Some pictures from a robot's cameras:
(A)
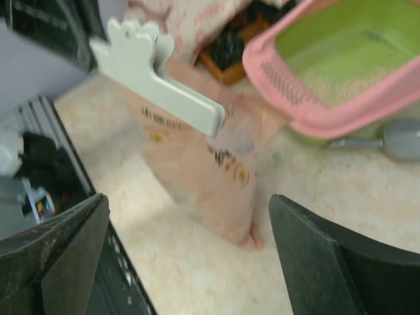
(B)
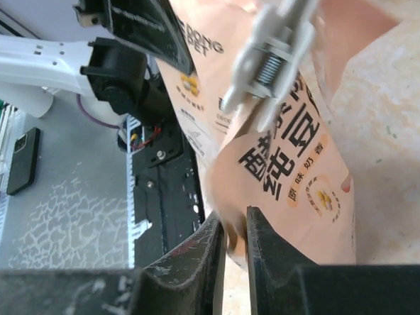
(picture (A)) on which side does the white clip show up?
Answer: left
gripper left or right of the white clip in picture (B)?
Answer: left
